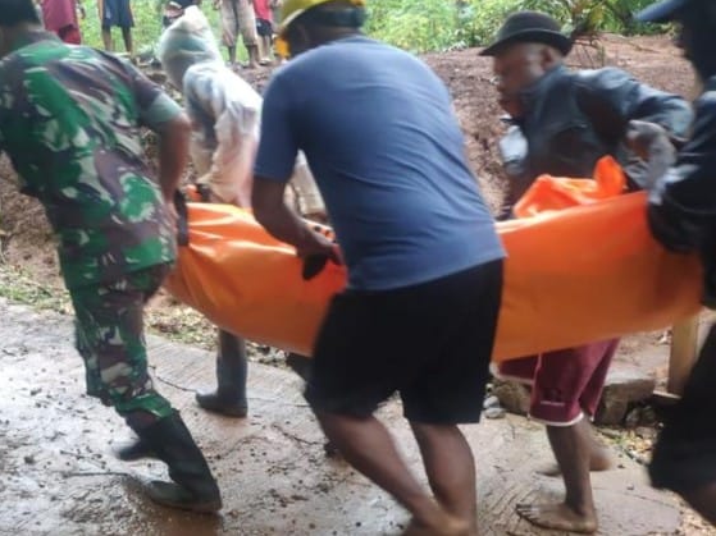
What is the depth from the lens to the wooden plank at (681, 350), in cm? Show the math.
Opposite edges: (685, 319), (679, 395)
Actual size across the line of sight ≈ 34.1 cm
Size in pixels = sqrt((685 - 679)^2 + (395 - 319)^2) = 76 px
Focal length ≈ 900 px
Distance = focal length * actual size / size in pixels = 900 * 34.1 / 76 = 403.8 cm
